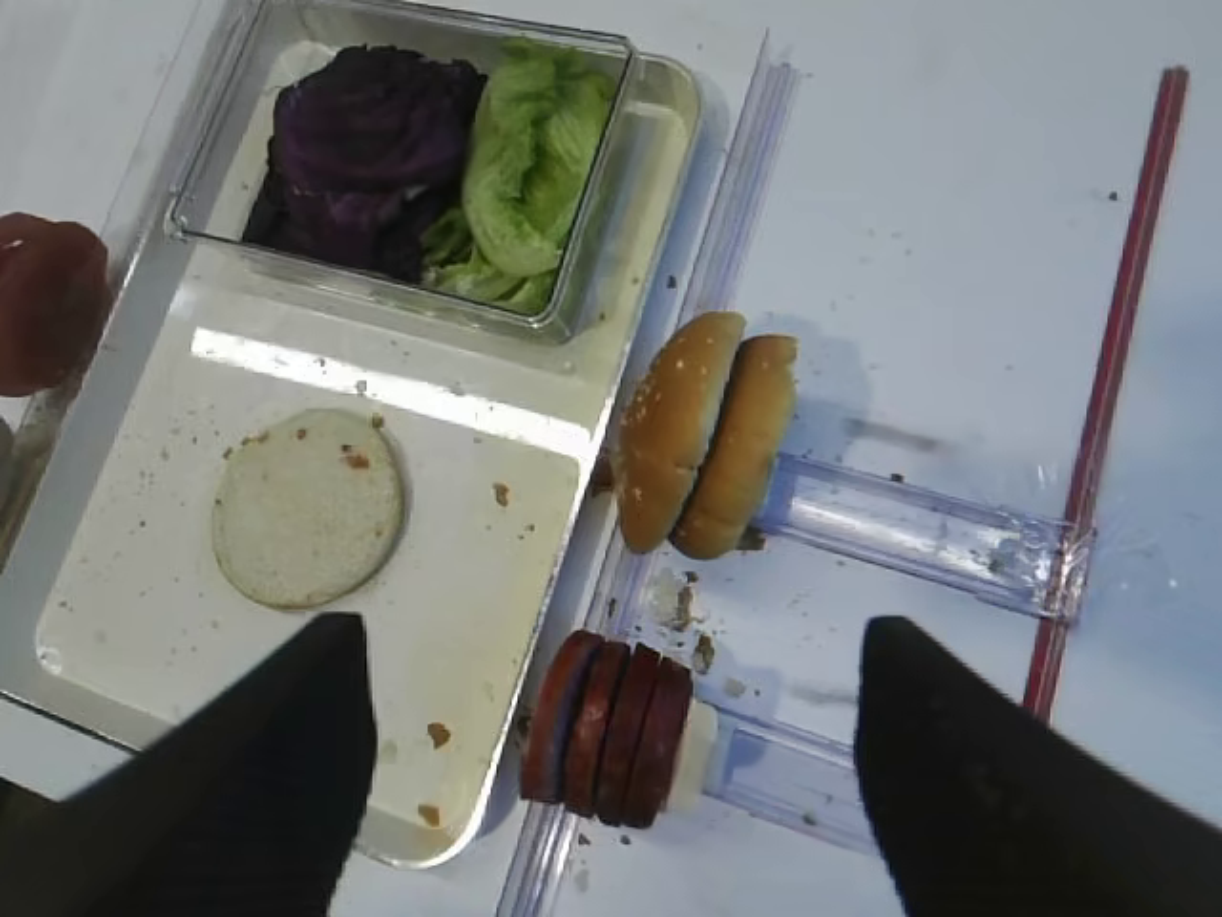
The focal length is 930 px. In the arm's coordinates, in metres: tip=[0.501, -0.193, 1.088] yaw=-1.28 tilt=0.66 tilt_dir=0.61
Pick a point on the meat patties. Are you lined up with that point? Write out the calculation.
Meat patties: at (611, 717)
Spot straight below the gripper: (767, 668)
Gap right in the picture ≈ -0.051 m
Gap up in the picture ≈ -0.017 m
Picture right, in the arm's axes = (cos(yaw), sin(yaw)) = (cos(-1.28), sin(-1.28)) = (0.287, -0.958)
Picture up, in the arm's axes = (-sin(yaw), cos(yaw)) = (0.958, 0.287)
Move = gap right × picture right + gap up × picture up = -0.051 × (0.287, -0.958) + (-0.017) × (0.958, 0.287) = (-0.031, 0.044) m
Goal = tip + move = (0.501, -0.193) + (-0.031, 0.044) = (0.470, -0.149) m
Distance to move = √((-0.031)² + 0.044²) = 0.054 m
Lined up (within 0.02 m)? 0.054 ≥ 0.02, so no
